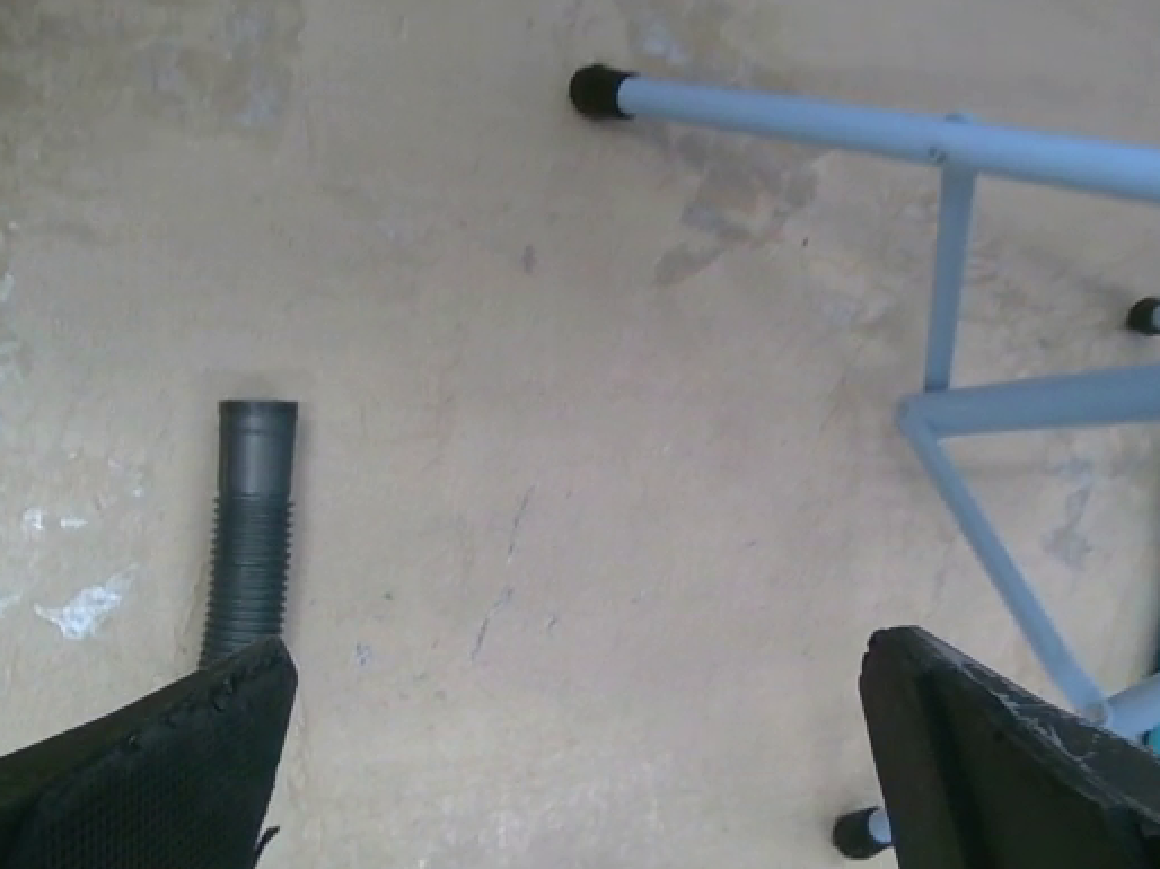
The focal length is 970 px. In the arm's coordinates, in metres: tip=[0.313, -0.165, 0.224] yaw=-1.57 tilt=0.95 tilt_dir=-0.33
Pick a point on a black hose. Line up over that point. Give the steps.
Black hose: at (253, 418)
Going straight down, the gripper lands at: (369, 576)
Error right in the image: about -0.041 m
Error up in the image: about 0.051 m
Image right, in the arm's axes = (cos(yaw), sin(yaw)) = (cos(-1.57), sin(-1.57)) = (0.001, -1.000)
Image up, in the arm's axes = (-sin(yaw), cos(yaw)) = (1.000, 0.001)
Move = error right * image right + error up * image up = -0.041 * (0.001, -1.000) + 0.051 * (1.000, 0.001) = (0.051, 0.041) m
Target = tip + move = (0.313, -0.165) + (0.051, 0.041) = (0.364, -0.124) m
Distance to move = sqrt(0.051^2 + 0.041^2) = 0.065 m
Lined up to begin with (within 0.02 m)? 0.065 >= 0.02, so no
